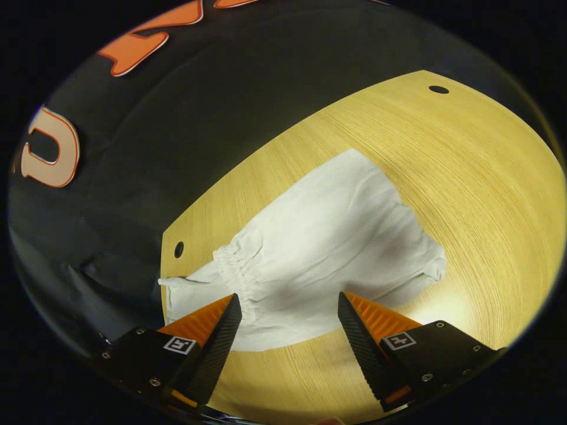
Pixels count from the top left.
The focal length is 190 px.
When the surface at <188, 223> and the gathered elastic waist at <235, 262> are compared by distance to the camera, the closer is the gathered elastic waist at <235, 262>.
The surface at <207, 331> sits 8.2cm from the camera.
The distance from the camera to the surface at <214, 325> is 9.1cm.
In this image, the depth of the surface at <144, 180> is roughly 37.7cm.
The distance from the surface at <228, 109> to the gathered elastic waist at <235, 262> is 33.4cm.
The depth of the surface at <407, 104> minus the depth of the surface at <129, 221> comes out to -18.5cm.
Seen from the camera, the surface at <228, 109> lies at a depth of 32.4cm.
